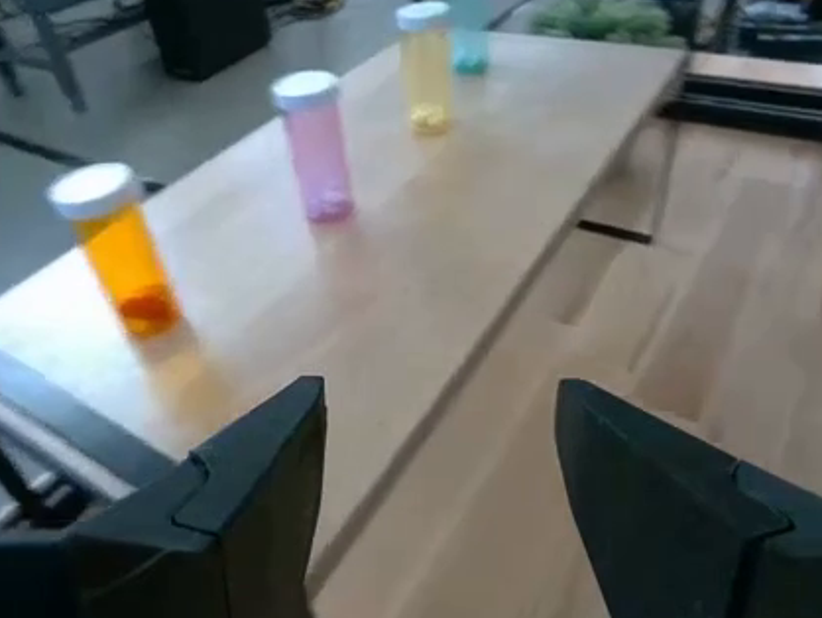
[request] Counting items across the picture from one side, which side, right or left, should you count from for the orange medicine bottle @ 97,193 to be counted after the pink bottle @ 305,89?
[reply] Right
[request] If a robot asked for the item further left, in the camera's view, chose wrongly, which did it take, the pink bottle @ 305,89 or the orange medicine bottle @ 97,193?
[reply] The pink bottle
